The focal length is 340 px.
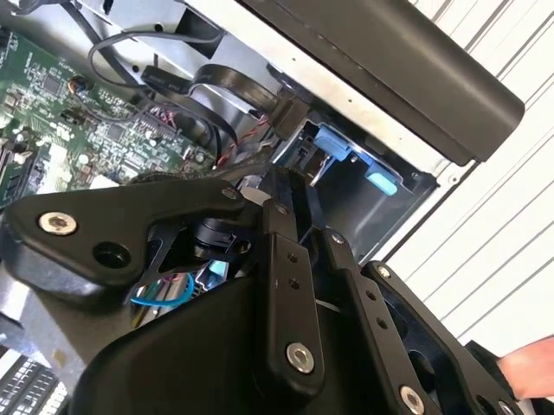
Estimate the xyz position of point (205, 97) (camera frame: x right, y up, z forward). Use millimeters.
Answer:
(-60, 93, 293)

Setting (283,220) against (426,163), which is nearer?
(283,220)

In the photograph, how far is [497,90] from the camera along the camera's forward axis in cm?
14.4

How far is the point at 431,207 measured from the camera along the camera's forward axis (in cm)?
16.3

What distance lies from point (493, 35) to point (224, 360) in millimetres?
318

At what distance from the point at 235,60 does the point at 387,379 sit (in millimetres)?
184

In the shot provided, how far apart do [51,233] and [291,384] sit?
54mm

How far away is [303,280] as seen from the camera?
8.8 cm

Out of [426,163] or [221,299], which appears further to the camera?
[426,163]

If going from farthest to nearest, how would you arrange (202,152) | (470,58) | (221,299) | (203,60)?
(202,152) > (203,60) > (470,58) > (221,299)

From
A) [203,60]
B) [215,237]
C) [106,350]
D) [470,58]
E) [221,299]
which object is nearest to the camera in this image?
[106,350]

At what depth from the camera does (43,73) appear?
0.917 feet

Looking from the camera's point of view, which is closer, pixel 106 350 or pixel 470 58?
pixel 106 350

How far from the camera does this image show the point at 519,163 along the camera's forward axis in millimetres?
316

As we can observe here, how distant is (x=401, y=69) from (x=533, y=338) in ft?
1.866

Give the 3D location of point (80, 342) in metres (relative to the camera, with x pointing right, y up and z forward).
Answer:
(-0.036, -0.025, 0.062)

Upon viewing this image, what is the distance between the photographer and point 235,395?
0.061 meters

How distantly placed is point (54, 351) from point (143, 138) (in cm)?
26.3

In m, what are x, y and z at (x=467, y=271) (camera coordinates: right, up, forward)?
(0.211, -0.073, 0.373)

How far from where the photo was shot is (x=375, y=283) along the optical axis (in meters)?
0.104

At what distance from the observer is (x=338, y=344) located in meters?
0.083

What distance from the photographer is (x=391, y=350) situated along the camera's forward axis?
7.7cm

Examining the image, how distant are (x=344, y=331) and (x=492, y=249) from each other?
345 millimetres
